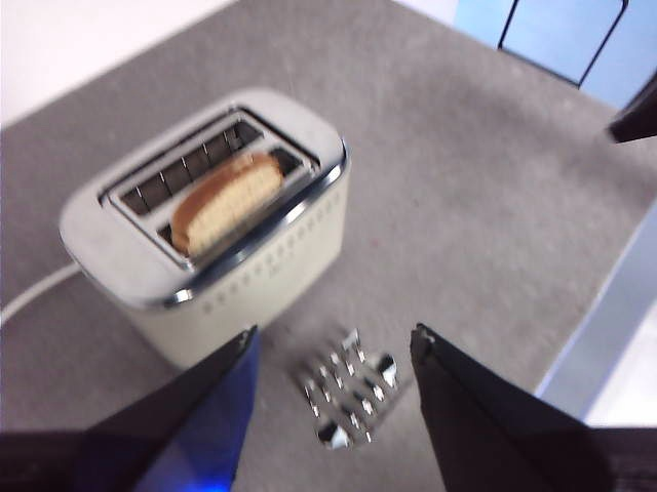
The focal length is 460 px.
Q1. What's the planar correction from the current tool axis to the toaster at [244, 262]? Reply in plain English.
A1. To center the toaster at [244, 262] on the tool axis, the gripper moves 7.6 cm left and 7.6 cm down.

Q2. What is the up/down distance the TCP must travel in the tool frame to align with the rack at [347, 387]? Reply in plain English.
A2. Nudge it 25.0 cm down.

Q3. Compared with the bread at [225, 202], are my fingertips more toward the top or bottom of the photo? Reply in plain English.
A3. The fingertips are nearer the bottom of the photo than the bread at [225, 202].

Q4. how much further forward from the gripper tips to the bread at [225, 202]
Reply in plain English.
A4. I'd say 23.8 cm.

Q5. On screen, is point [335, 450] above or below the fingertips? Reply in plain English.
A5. In the 2D image, point [335, 450] is below the fingertips.

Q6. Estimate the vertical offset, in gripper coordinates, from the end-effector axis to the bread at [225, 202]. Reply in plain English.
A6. The up/down offset of the bread at [225, 202] from the tool axis, in the gripper frame, is 2.3 cm down.

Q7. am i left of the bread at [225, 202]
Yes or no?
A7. no

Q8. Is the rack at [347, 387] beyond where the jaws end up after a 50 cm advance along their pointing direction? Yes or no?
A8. no

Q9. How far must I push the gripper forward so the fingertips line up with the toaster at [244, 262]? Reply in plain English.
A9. Close to 24.2 cm.

